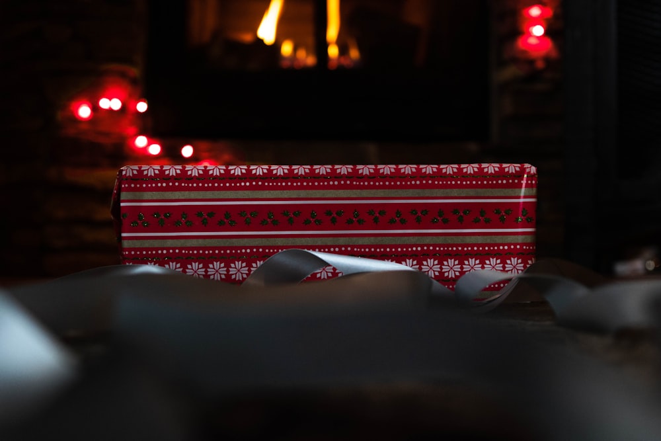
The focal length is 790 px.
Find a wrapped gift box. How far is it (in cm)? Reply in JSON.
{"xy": [326, 216], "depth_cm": 64.1}
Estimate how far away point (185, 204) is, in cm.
63.2
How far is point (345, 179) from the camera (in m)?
0.647
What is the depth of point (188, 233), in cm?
62.7
